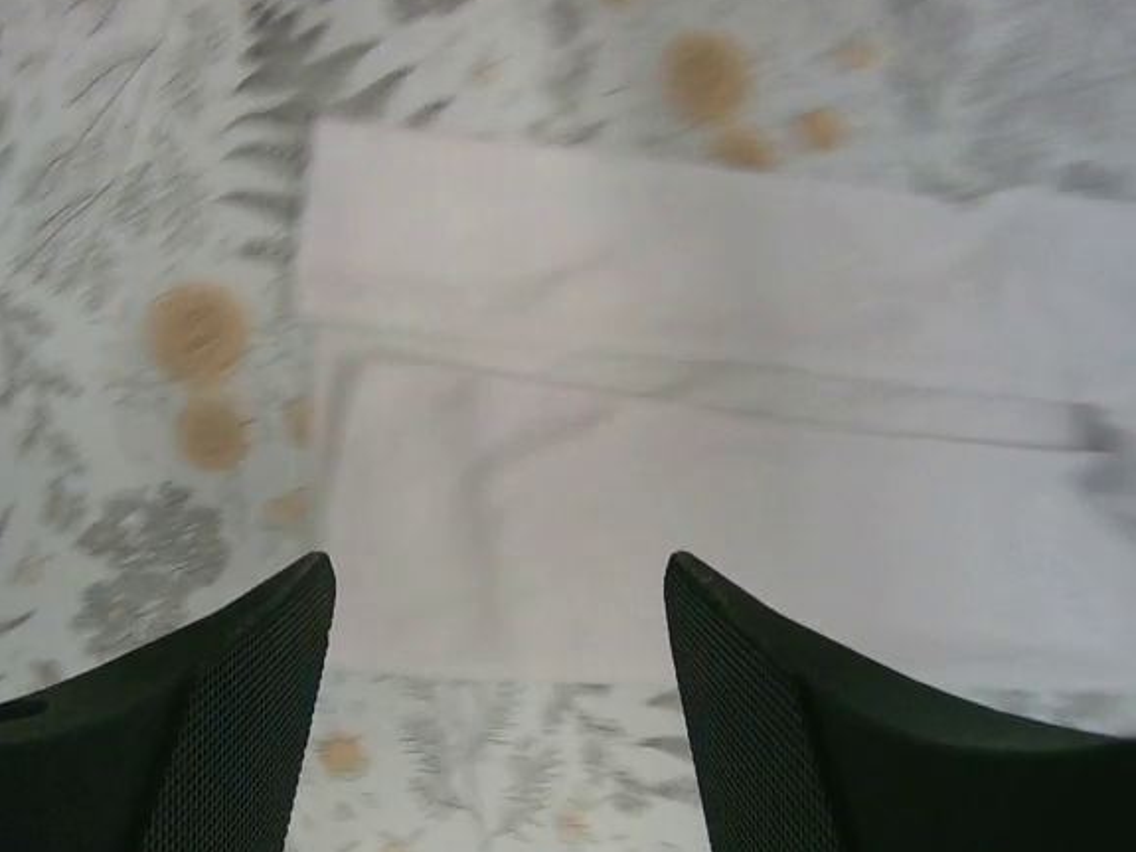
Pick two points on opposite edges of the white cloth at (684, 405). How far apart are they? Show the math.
Physical span ≈ 34.4 cm
Edges: (320, 398), (1082, 414)
Span in pixels = √((1082 - 320)² + (414 - 398)²) = 762 px
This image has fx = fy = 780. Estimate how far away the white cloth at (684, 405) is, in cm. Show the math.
Depth = focal length · physical span / span in pixels = 780 · 34.4 / 762 = 35.2 cm
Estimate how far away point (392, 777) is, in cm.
32.6
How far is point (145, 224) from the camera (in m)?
0.309
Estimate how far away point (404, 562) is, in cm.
32.4
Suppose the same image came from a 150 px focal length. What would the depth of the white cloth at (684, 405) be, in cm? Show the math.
Depth = focal length · physical span / span in pixels = 150 · 34.4 / 762 = 6.8 cm
